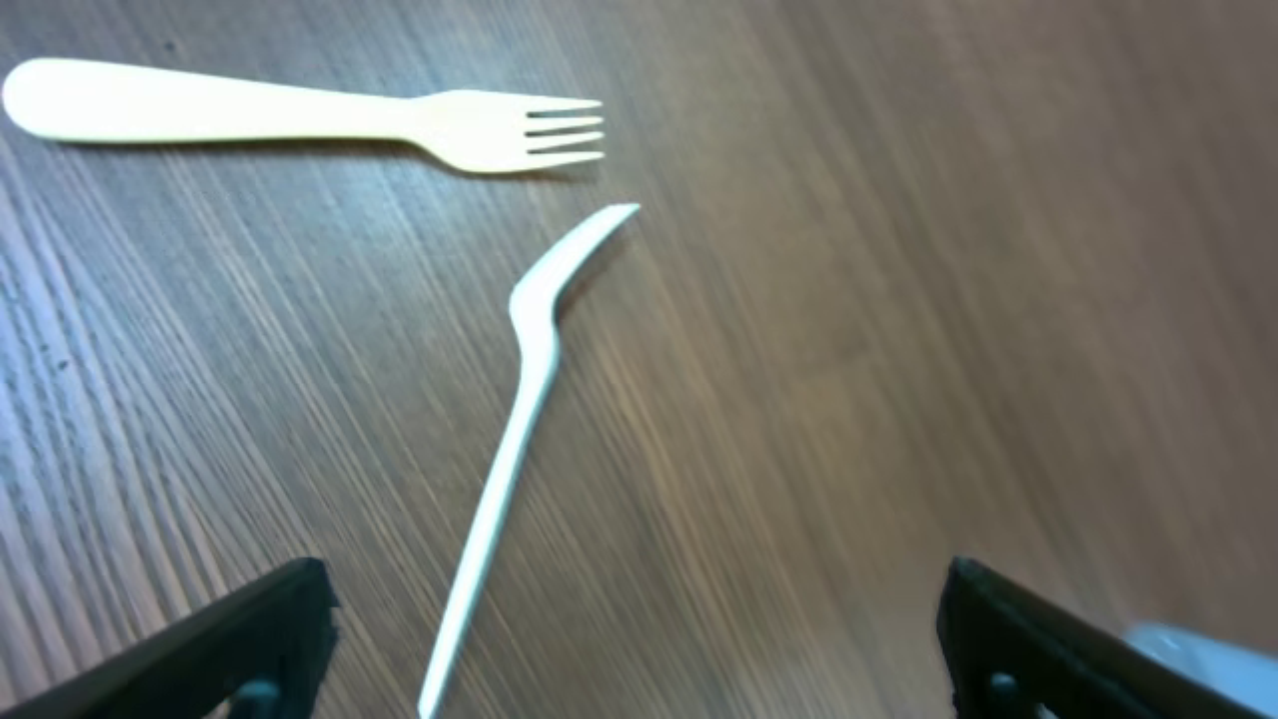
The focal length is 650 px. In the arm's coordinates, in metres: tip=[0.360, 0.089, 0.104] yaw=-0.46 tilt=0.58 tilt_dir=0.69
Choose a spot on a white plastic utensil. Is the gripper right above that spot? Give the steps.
White plastic utensil: at (534, 296)
Going straight down, the gripper lands at: (542, 492)
Error right in the image ≈ -0.004 m
Error up in the image ≈ 0.063 m
Image right, in the arm's axes = (cos(yaw), sin(yaw)) = (cos(-0.46), sin(-0.46)) = (0.896, -0.444)
Image up, in the arm's axes = (-sin(yaw), cos(yaw)) = (0.444, 0.896)
Move = error right × image right + error up × image up = -0.004 × (0.896, -0.444) + 0.063 × (0.444, 0.896) = (0.024, 0.058) m
Goal = tip + move = (0.360, 0.089) + (0.024, 0.058) = (0.384, 0.147) m
Length of the move = √(0.024² + 0.058²) = 0.063 m
Lined up (within 0.02 m)? 0.063 ≥ 0.02, so no
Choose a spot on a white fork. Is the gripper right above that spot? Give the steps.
White fork: at (76, 100)
Going straight down, the gripper lands at: (542, 492)
Error right in the image ≈ -0.132 m
Error up in the image ≈ 0.110 m
Image right, in the arm's axes = (cos(yaw), sin(yaw)) = (cos(-0.46), sin(-0.46)) = (0.896, -0.444)
Image up, in the arm's axes = (-sin(yaw), cos(yaw)) = (0.444, 0.896)
Move = error right × image right + error up × image up = -0.132 × (0.896, -0.444) + 0.110 × (0.444, 0.896) = (-0.069, 0.157) m
Goal = tip + move = (0.360, 0.089) + (-0.069, 0.157) = (0.291, 0.246) m
Length of the move = √((-0.069)² + 0.157²) = 0.171 m
Lined up (within 0.02 m)? 0.171 ≥ 0.02, so no
